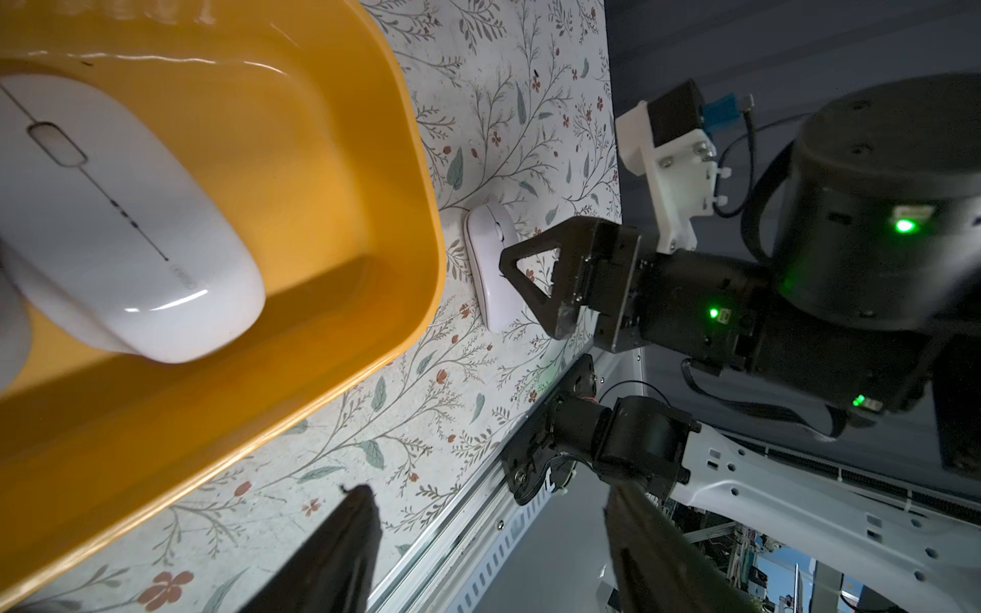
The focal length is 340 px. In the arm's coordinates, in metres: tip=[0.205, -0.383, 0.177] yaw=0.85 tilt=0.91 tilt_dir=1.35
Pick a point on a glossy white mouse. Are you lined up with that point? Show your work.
Glossy white mouse: at (122, 223)
Where the gripper would land if it went straight down: (285, 384)
Gap right in the picture ≈ -0.061 m
Gap up in the picture ≈ 0.077 m
Picture right, in the arm's axes = (cos(yaw), sin(yaw)) = (cos(0.85), sin(0.85)) = (0.660, 0.751)
Picture up, in the arm's axes = (-sin(yaw), cos(yaw)) = (-0.751, 0.660)
Move = gap right * picture right + gap up * picture up = -0.061 * (0.660, 0.751) + 0.077 * (-0.751, 0.660) = (-0.098, 0.005) m
Goal = tip + move = (0.205, -0.383) + (-0.098, 0.005) = (0.107, -0.378) m
Length of the move = sqrt((-0.098)^2 + 0.005^2) = 0.098 m
Lined up (within 0.02 m)? 0.098 >= 0.02, so no
